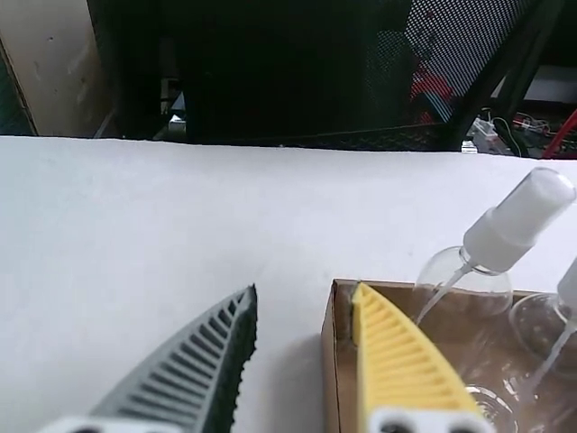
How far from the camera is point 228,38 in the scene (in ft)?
1.701

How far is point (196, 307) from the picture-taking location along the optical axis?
27.1cm

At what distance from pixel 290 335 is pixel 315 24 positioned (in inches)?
15.42

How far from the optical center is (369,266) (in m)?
0.306

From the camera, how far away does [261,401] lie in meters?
0.229

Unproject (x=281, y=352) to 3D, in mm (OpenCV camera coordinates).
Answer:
(0, 86, 252)

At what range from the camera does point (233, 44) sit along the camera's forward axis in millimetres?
525

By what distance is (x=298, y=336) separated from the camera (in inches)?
10.27

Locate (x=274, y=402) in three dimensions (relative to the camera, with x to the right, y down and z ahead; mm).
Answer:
(-4, 107, 230)

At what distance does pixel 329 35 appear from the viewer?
20.17 inches

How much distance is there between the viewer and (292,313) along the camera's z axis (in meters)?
0.272

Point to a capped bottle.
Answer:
(505, 235)

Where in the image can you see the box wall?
[331,360]
